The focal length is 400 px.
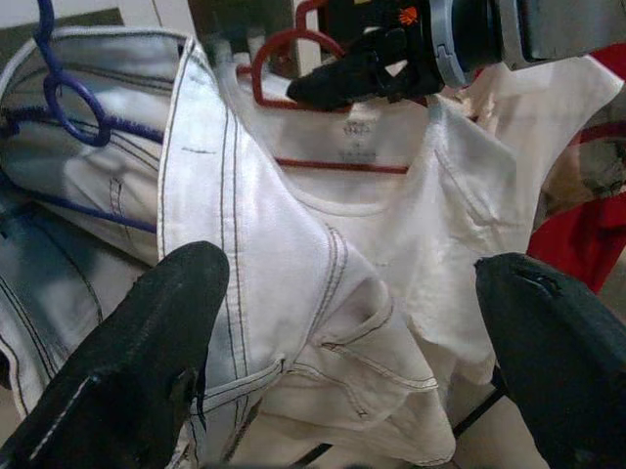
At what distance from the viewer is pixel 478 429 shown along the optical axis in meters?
0.841

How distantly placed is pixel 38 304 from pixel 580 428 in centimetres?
34.5

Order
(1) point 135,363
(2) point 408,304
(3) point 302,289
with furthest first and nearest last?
(2) point 408,304, (3) point 302,289, (1) point 135,363

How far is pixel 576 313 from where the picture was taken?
6.9 centimetres

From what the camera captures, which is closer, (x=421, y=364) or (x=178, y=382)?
(x=178, y=382)

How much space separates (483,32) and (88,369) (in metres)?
0.247

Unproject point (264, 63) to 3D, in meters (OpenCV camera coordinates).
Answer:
(-0.041, -0.135, 0.310)

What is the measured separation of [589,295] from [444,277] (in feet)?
1.024

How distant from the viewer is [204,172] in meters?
0.188

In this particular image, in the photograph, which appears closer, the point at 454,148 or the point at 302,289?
the point at 302,289

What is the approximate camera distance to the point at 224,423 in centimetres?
20.4

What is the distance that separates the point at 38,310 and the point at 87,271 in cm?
7.5

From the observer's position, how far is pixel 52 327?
0.305 metres

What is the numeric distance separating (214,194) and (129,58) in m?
0.105

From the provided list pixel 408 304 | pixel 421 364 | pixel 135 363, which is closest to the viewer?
pixel 135 363

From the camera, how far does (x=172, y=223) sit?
17.9 cm

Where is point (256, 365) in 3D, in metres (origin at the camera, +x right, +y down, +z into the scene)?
(-0.030, 0.066, 0.202)

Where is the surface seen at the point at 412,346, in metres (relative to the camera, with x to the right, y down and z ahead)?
(0.064, 0.074, 0.269)

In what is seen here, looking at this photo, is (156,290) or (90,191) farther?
(90,191)

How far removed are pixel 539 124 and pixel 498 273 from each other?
1.226 ft

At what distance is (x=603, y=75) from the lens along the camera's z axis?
0.355m

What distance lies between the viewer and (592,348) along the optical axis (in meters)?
0.063

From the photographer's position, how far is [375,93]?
26.3 centimetres
